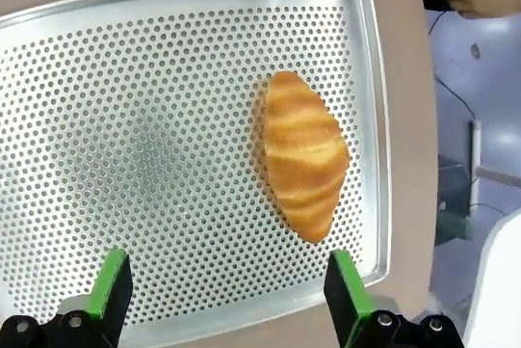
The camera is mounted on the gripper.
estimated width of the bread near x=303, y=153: 3 in
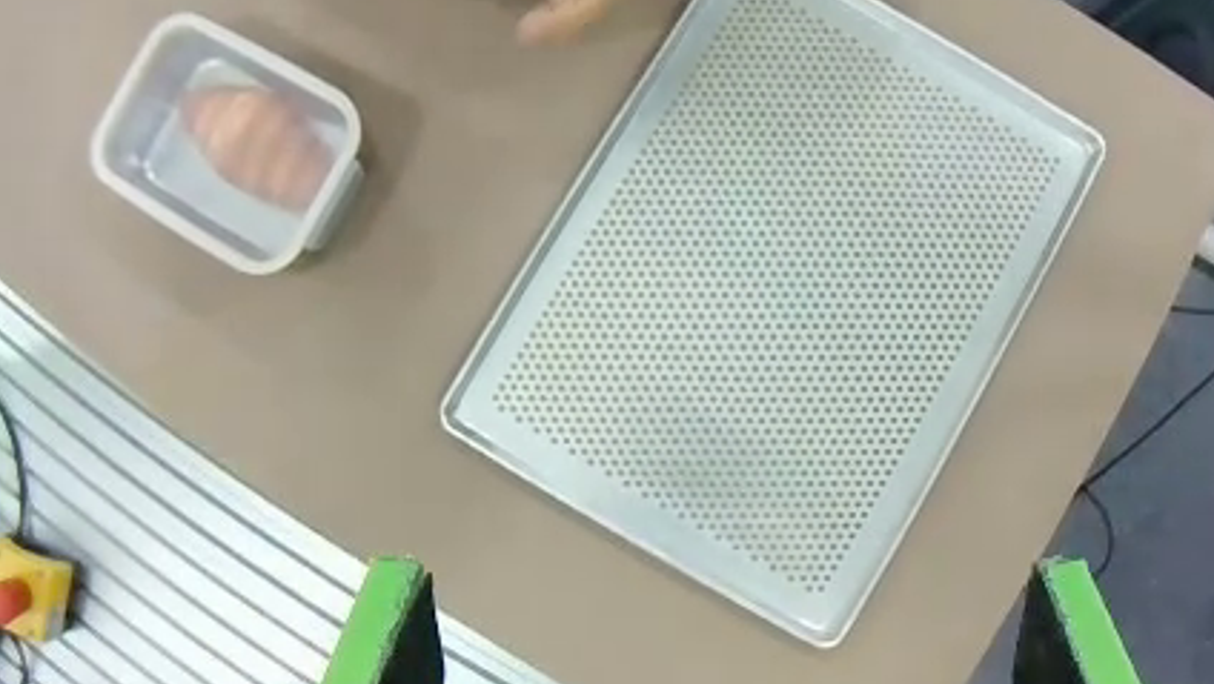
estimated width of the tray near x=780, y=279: 12 in
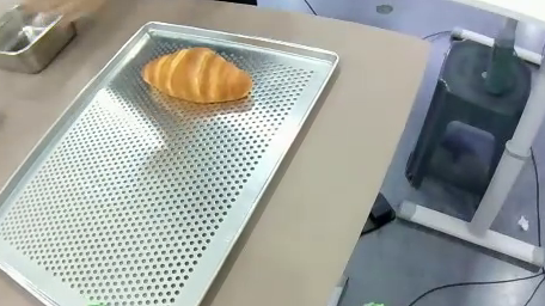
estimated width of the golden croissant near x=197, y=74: 3 in
